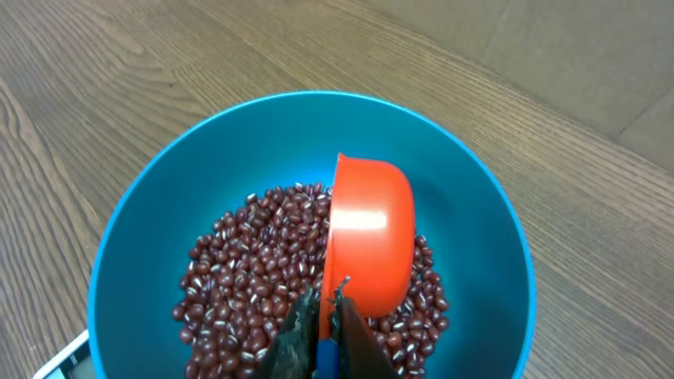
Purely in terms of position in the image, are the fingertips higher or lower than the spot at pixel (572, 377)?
higher
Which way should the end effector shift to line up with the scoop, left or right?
right
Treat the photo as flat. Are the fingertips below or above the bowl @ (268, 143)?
below
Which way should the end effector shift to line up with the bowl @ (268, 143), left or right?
left
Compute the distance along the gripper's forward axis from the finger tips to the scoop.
~2.3 centimetres
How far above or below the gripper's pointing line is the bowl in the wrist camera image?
up 1.5 centimetres
